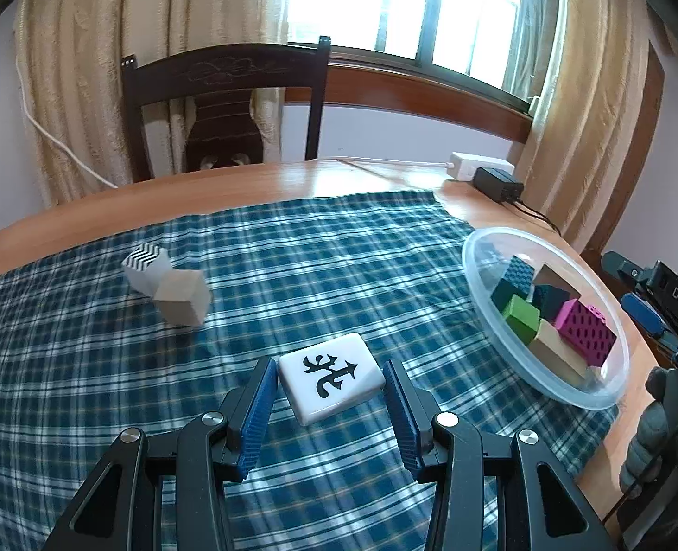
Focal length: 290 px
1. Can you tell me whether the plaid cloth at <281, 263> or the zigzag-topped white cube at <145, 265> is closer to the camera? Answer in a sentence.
The zigzag-topped white cube sits closer.
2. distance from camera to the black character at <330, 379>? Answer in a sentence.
It's 4 inches away.
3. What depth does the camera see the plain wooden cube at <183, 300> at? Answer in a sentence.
The depth is 7 inches.
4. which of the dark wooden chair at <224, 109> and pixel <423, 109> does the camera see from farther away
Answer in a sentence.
The farther one is pixel <423, 109>.
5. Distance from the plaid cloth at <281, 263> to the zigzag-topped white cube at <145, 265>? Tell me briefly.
Approximately 5 inches.
